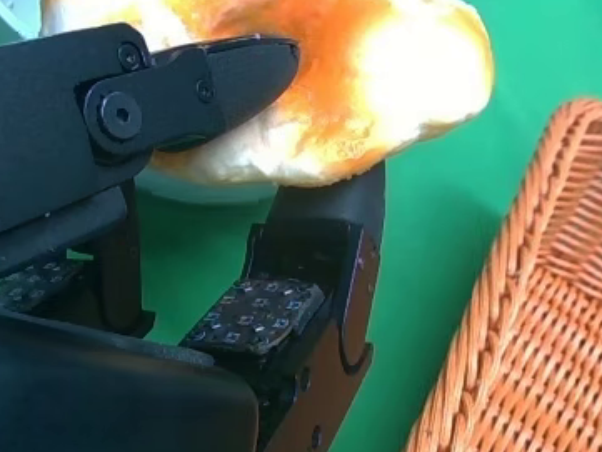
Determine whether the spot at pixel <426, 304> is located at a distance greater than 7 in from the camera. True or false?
true
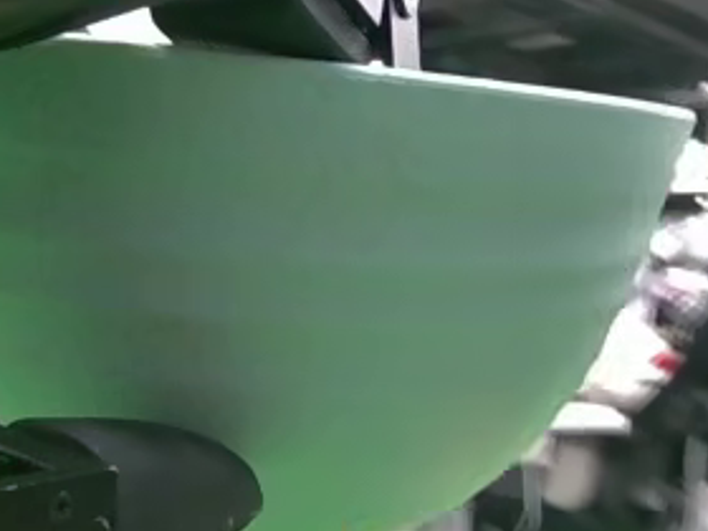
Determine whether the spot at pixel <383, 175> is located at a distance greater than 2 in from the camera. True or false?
true
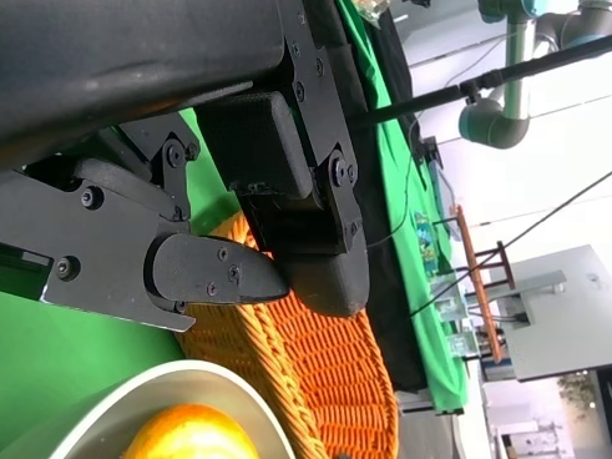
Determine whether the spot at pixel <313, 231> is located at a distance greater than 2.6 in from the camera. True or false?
true
